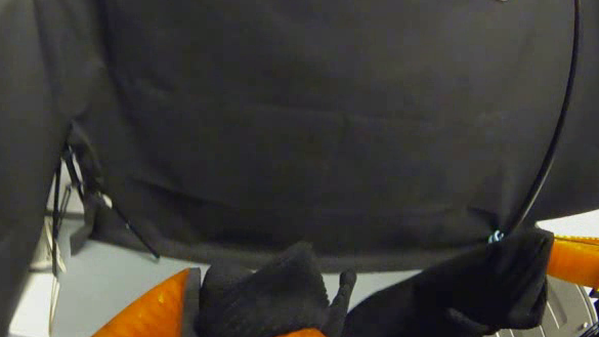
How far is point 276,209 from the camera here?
106.5 cm

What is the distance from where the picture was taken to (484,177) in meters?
1.108

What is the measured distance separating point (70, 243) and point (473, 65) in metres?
1.504

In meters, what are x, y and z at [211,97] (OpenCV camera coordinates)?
(-0.225, -0.207, 0.807)

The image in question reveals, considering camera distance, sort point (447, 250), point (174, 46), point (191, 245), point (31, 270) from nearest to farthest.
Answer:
point (174, 46) < point (31, 270) < point (191, 245) < point (447, 250)

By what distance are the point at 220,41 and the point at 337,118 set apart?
382 millimetres

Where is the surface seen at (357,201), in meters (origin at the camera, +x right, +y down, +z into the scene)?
(0.196, 0.125, 1.076)

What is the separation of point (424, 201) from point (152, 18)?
3.530 ft

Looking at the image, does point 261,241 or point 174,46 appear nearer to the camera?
point 174,46

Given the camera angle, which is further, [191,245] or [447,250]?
[447,250]

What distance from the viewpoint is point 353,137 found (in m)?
0.920

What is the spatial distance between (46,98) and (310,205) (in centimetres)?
87.2

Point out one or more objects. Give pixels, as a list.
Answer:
- black garment [268,298]

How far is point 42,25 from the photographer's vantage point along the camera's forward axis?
0.550 m

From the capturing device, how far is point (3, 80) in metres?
0.503

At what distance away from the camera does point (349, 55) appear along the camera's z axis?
774mm

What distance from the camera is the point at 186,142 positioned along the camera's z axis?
2.907ft

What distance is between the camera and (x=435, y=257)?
4.506 ft
